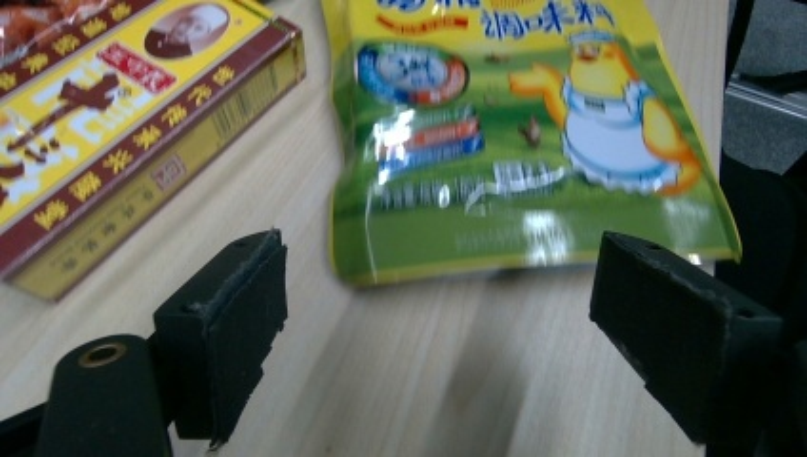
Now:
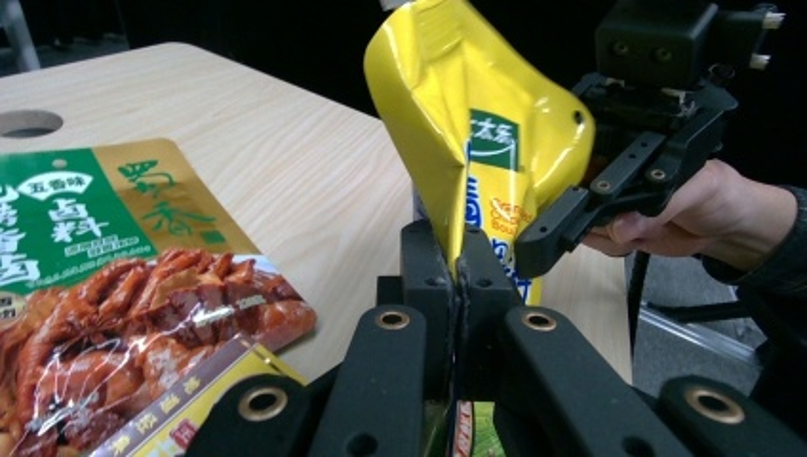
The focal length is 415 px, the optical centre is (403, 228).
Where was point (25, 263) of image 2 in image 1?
out of view
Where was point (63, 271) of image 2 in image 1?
out of view
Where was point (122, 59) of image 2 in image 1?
out of view
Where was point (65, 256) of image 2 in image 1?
out of view
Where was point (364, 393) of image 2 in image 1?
on the gripper
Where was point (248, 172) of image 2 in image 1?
out of view
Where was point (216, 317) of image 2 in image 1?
out of view
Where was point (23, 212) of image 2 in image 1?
out of view
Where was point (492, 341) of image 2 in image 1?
on the gripper
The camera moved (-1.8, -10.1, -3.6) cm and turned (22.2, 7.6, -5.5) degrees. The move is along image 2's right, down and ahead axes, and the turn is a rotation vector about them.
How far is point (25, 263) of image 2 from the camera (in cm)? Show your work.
Same point in image 1: out of view, so can't triangulate
Depth ≈ 23.3 cm
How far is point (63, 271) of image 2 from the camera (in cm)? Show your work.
Same point in image 1: out of view, so can't triangulate
Depth ≈ 23.6 cm
